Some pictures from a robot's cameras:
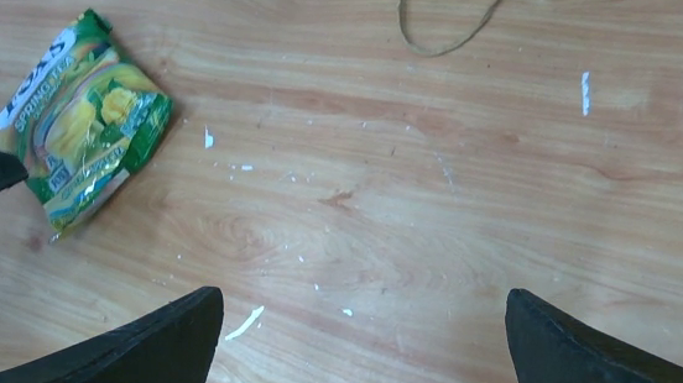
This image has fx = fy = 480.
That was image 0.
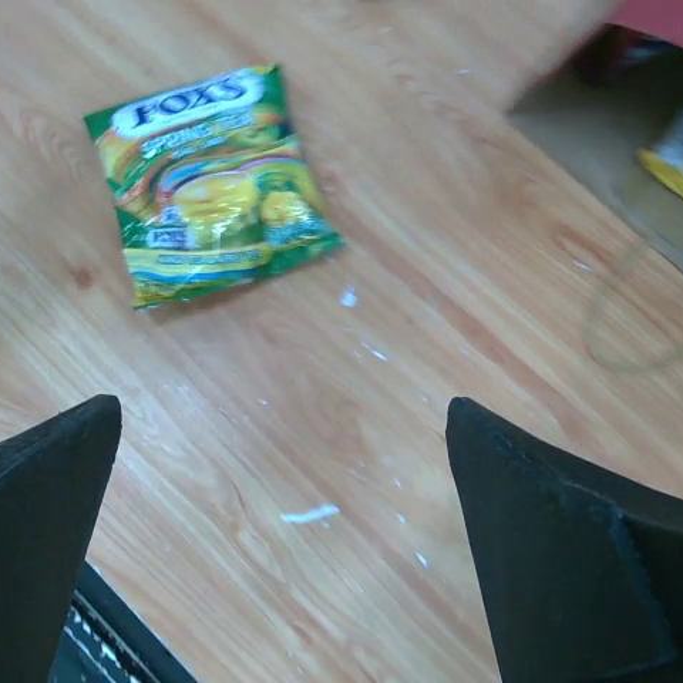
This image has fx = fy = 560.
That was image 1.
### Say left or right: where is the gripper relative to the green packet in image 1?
right

